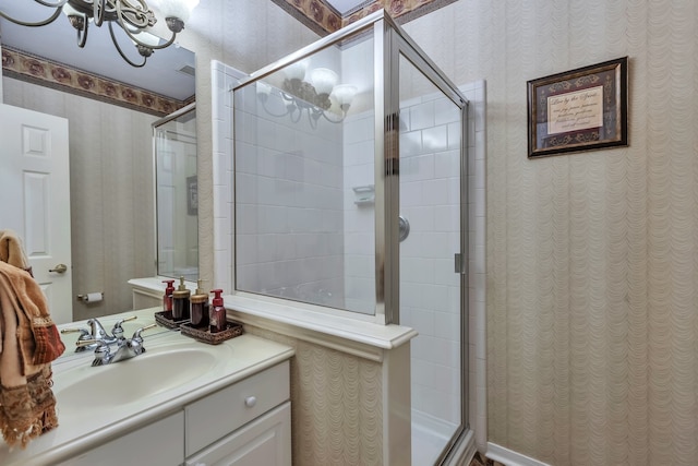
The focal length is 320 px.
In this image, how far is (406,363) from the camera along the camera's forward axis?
1.00 m

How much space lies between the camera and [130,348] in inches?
39.6

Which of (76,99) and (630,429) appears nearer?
(76,99)

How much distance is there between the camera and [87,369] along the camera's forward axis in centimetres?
93

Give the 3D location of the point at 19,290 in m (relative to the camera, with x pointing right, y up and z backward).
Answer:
(-0.63, -0.11, -0.61)

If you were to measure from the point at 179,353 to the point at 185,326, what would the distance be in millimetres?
144

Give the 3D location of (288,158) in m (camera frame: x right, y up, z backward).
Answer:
(-0.31, 0.38, -1.62)

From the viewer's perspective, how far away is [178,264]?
1348 mm

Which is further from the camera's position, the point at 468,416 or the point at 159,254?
the point at 468,416

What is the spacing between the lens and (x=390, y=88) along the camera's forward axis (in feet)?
3.41

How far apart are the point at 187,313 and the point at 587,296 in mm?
1688

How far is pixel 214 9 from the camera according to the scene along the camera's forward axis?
4.62 feet

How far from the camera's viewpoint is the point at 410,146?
1569mm

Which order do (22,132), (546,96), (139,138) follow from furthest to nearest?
(546,96)
(139,138)
(22,132)

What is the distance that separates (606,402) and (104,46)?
2.38 meters

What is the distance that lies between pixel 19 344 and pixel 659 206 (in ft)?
6.37

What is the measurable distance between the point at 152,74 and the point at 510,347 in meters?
1.97

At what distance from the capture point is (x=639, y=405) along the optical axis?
1.29m

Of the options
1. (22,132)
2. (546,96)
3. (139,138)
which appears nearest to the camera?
(22,132)

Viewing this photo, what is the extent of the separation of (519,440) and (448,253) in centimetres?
96

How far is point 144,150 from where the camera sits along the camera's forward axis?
1189 mm

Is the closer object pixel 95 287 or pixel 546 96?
pixel 95 287

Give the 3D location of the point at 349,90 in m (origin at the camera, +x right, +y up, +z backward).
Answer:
(0.00, 0.72, -1.61)
